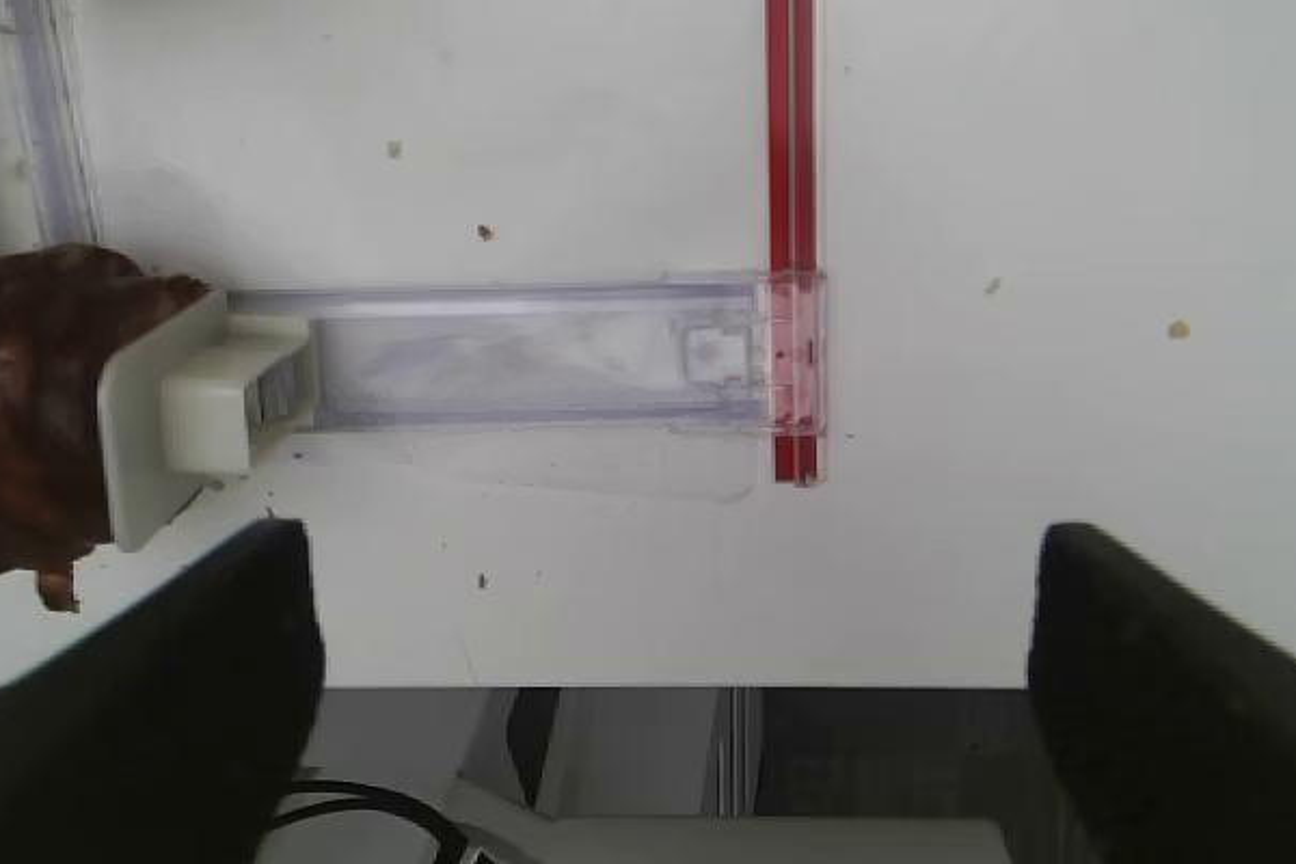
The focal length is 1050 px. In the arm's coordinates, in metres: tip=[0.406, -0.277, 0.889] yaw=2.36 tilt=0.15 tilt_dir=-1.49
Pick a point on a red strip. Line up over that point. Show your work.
Red strip: pixel (785, 199)
Spot straight below the gripper: (736, 305)
Gap right in the picture ≈ 0.011 m
Gap up in the picture ≈ 0.025 m
Picture right, in the arm's axes = (cos(yaw), sin(yaw)) = (cos(2.36), sin(2.36)) = (-0.710, 0.704)
Picture up, in the arm's axes = (-sin(yaw), cos(yaw)) = (-0.704, -0.710)
Move = gap right × picture right + gap up × picture up = 0.011 × (-0.710, 0.704) + 0.025 × (-0.704, -0.710) = (-0.025, -0.010) m
Target = tip + move = (0.406, -0.277) + (-0.025, -0.010) = (0.381, -0.287) m
Distance to move = √((-0.025)² + (-0.010)²) = 0.027 m
Lined up before moving (within 0.02 m)? 0.027 ≥ 0.02, so no
